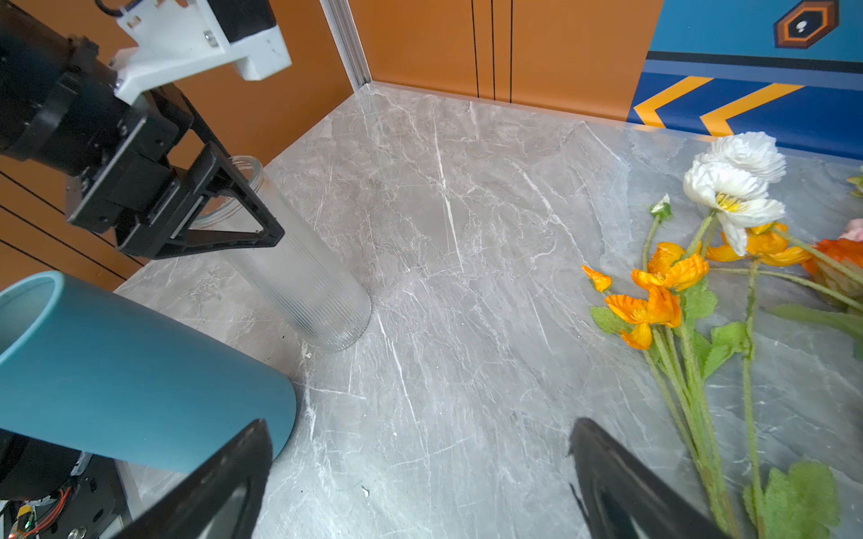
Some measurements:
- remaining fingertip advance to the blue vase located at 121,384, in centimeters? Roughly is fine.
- 7 centimeters
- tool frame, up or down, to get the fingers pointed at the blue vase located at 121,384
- Down
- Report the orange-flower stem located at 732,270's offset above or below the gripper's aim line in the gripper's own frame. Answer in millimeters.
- Down: 55 millimeters
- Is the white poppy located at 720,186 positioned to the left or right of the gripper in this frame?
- Right
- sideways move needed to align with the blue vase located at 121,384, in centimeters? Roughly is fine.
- Left: 18 centimeters
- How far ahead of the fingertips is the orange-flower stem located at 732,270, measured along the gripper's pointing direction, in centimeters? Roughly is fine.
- 20 centimeters
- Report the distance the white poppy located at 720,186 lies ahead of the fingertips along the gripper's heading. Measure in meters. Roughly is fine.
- 0.19 meters
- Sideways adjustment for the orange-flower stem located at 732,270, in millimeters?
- Right: 310 millimeters
